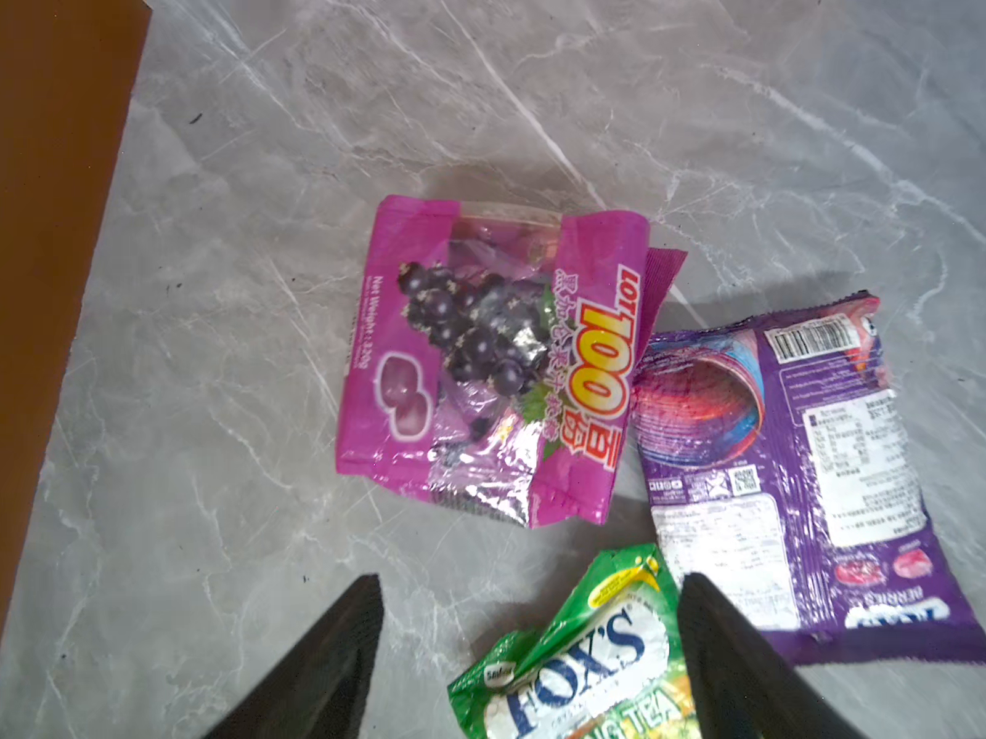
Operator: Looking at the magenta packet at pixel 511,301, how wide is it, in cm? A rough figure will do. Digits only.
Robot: 13
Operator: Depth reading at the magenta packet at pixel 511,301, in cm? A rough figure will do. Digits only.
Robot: 19
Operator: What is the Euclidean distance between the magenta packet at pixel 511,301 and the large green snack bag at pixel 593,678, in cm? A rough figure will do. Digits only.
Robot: 17
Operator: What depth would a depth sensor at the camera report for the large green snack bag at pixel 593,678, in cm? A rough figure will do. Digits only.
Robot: 20
